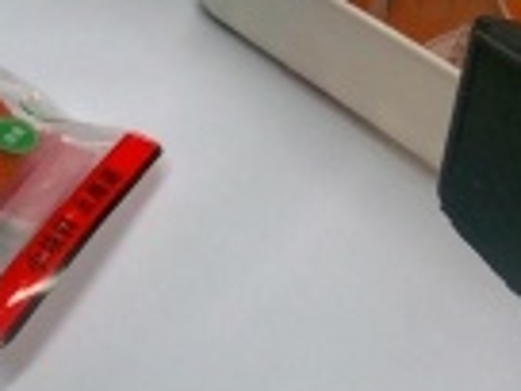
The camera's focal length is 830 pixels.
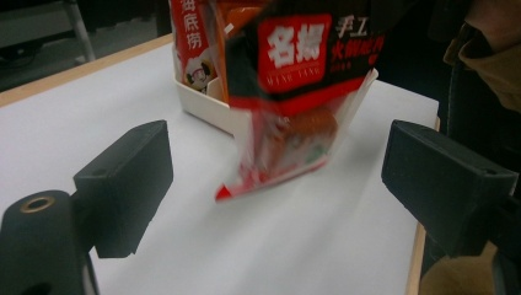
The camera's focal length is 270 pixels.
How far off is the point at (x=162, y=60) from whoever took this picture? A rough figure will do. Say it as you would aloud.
forty-nine centimetres
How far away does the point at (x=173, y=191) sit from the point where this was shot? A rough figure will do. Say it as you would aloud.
twenty-eight centimetres
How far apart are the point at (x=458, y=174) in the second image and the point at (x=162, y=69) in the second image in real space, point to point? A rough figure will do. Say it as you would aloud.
forty-eight centimetres
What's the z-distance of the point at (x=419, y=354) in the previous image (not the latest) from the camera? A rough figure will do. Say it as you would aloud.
thirty centimetres
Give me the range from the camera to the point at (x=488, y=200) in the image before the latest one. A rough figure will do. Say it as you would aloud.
ten centimetres
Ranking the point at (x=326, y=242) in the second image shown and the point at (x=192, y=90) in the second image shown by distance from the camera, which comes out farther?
the point at (x=192, y=90) in the second image shown
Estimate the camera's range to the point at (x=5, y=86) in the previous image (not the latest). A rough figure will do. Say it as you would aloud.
thirty centimetres
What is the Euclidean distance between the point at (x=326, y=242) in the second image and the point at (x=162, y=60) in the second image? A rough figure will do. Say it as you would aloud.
forty-two centimetres
